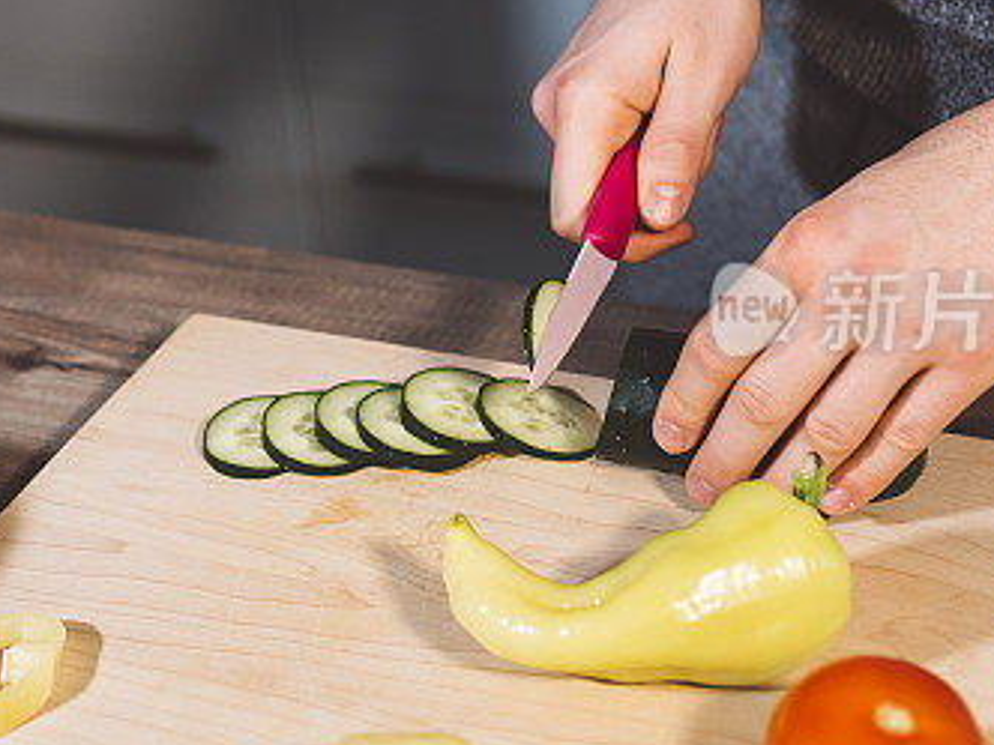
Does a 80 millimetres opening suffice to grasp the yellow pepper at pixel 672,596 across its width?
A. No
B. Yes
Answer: B.
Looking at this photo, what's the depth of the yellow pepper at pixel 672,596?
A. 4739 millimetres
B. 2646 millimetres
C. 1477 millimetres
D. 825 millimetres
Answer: D.
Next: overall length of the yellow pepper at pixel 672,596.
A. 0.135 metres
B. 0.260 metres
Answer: A.
